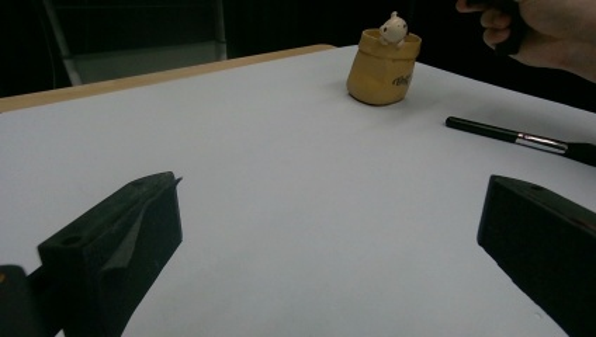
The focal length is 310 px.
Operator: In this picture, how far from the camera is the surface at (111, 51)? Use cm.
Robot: 144.7cm
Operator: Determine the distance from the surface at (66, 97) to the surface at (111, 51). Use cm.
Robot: 130.0cm
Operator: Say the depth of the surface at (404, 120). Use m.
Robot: 0.364m
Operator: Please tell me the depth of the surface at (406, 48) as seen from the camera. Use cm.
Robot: 35.4cm
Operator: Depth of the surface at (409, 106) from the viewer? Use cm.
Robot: 40.2cm
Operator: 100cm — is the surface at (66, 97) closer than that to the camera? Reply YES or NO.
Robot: YES
